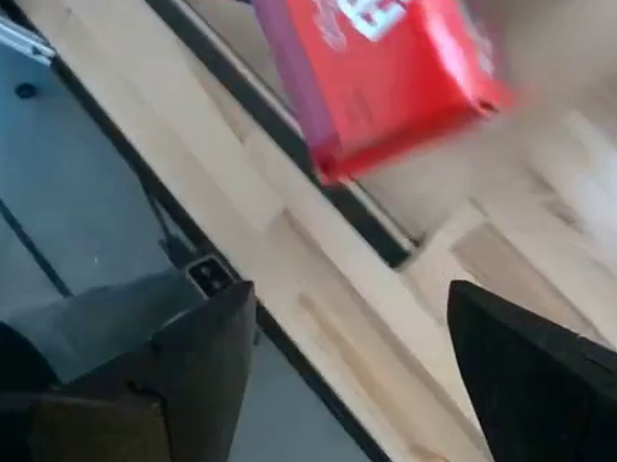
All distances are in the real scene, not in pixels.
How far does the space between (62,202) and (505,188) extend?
1.971 metres

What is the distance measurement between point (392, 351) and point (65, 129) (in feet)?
5.864

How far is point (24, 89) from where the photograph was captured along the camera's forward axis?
6.089 feet

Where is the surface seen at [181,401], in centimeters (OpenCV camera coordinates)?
(-1.8, 2.4, 6.4)

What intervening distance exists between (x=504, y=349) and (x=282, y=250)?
0.367 metres

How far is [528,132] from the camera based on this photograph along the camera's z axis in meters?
0.322

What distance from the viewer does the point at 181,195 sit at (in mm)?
481

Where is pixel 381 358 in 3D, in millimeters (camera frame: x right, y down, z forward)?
(67, 117, 424)

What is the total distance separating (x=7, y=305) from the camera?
2385 mm

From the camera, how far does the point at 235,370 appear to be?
0.089 metres

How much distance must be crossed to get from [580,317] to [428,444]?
0.183 m

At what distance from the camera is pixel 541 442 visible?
7.1 centimetres

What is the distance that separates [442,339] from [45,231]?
207.7cm

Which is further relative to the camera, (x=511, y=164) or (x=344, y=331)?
(x=344, y=331)

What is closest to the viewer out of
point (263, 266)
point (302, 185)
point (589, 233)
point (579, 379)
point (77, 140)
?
point (579, 379)

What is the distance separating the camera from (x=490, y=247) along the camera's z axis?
13.96 inches

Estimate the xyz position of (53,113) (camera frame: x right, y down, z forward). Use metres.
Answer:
(-1.014, -0.466, 1.798)

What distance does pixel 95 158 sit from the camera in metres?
1.741

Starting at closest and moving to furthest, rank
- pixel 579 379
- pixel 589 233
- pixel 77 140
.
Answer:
1. pixel 579 379
2. pixel 589 233
3. pixel 77 140

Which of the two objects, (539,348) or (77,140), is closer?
(539,348)

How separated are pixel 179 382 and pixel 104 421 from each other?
0.018 meters

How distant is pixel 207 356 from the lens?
2.86 inches

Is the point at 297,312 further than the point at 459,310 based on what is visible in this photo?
Yes
